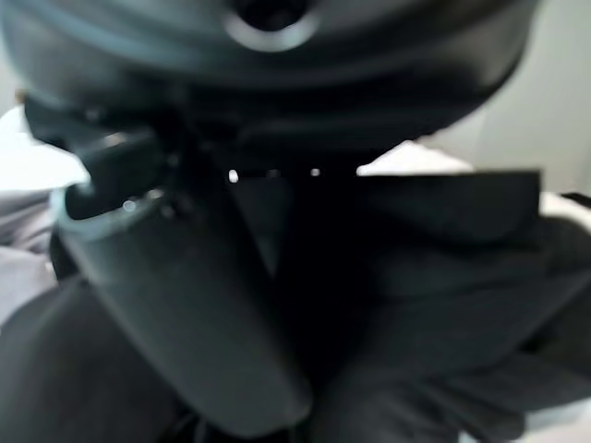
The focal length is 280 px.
I'd like the distance from the camera to the point at column 85, row 317. No need to be exact. Write numbers in words.
Ninety-nine millimetres

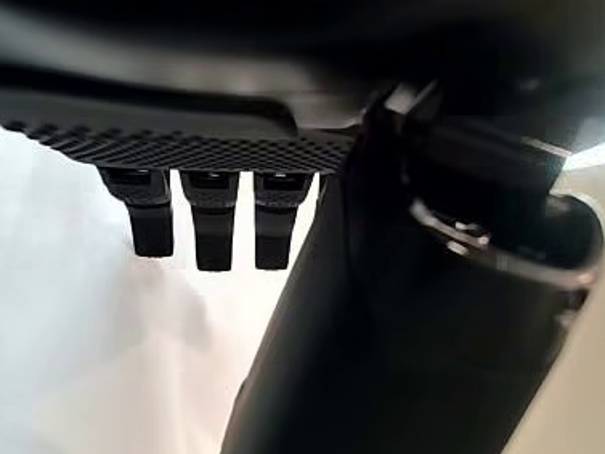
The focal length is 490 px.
I'd like the distance from the camera to the point at column 307, row 100. No need to be exact. Write numbers in words.
Sixty-three millimetres

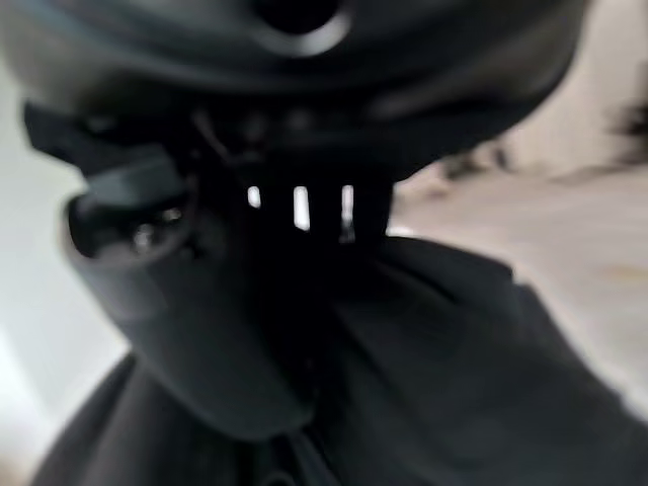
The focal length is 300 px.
I'd like the distance from the camera to the point at column 189, row 373. No need to be exact. Write numbers in words.
Sixty-six millimetres

